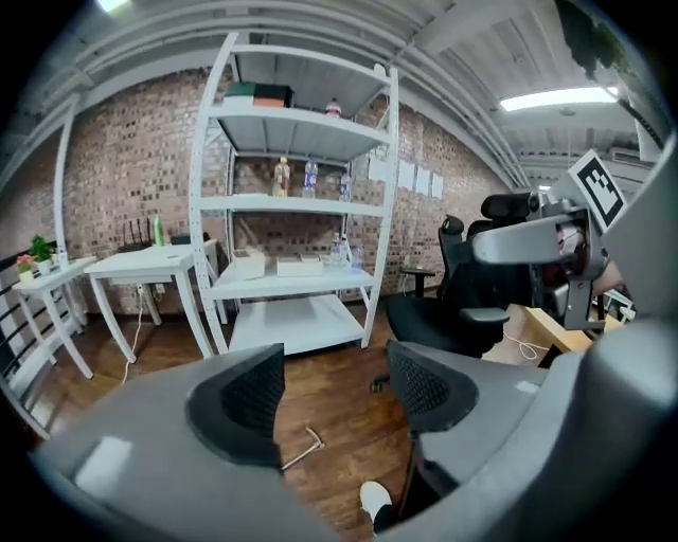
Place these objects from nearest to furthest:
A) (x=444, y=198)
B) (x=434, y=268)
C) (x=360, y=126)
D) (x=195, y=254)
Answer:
(x=195, y=254) → (x=360, y=126) → (x=444, y=198) → (x=434, y=268)

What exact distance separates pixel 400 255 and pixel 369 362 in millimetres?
1234

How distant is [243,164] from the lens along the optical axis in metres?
0.954

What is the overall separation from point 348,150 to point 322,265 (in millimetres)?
790

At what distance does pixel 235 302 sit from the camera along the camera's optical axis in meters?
1.201

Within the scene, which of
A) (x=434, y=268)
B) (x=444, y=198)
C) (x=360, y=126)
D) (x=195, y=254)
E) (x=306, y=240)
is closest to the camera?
(x=195, y=254)

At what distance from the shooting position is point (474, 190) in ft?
6.672

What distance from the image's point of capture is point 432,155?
1536mm

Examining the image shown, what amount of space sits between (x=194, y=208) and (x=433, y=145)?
2361mm

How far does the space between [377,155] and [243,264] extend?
1456 millimetres

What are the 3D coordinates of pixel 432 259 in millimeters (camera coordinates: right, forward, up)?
(1322, 2080, 107)

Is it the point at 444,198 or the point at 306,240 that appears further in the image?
the point at 444,198

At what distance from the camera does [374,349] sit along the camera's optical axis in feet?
3.763

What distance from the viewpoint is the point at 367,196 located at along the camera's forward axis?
140.4cm

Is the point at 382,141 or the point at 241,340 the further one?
the point at 241,340

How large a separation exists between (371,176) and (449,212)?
138.6 centimetres

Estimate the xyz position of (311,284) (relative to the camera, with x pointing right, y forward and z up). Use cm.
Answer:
(-14.0, 80.3, -8.6)

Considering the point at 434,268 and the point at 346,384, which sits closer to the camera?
the point at 346,384

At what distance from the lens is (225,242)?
1.083 meters

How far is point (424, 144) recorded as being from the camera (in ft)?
4.761

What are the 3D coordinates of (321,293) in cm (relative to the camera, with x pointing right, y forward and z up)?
(-17.7, 155.3, -26.0)

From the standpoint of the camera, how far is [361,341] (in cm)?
123.3

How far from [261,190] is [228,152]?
37.4 cm
